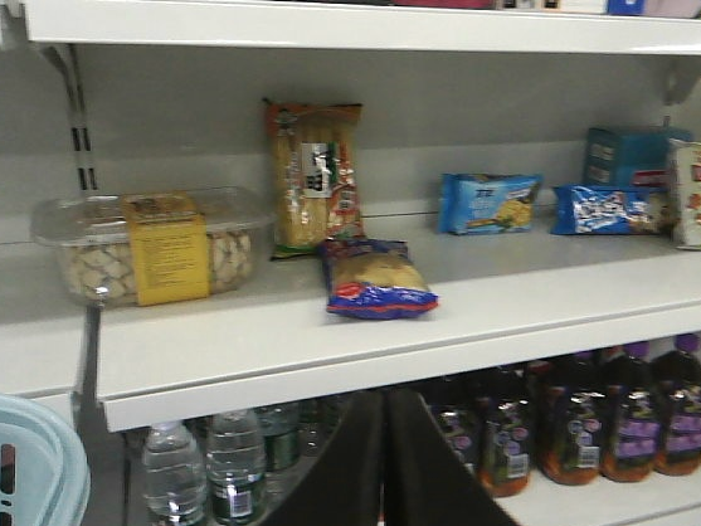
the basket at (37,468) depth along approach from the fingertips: 8.1 in
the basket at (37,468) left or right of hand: Left
